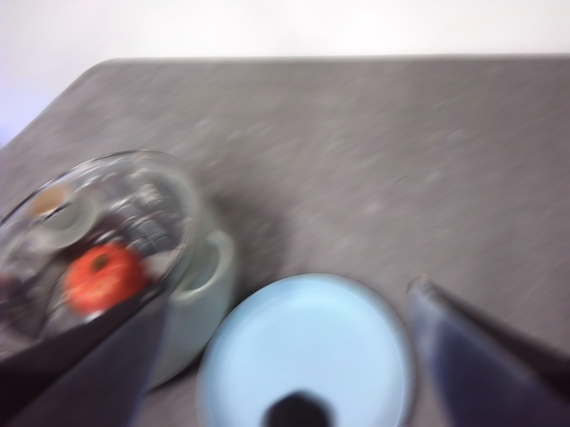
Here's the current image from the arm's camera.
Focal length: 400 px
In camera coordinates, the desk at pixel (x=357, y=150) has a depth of 583 mm.
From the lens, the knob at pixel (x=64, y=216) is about 353 mm away.
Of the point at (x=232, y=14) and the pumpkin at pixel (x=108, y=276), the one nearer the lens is the pumpkin at pixel (x=108, y=276).
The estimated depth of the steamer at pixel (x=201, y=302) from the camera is 375 mm.
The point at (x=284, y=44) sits 773 mm from the camera.
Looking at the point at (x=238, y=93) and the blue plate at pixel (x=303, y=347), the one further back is the point at (x=238, y=93).
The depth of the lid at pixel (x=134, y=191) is 469 mm.
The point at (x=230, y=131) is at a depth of 681 mm.
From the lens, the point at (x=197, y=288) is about 369 mm away.
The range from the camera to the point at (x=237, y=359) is 421 mm.
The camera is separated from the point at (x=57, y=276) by 471 mm.
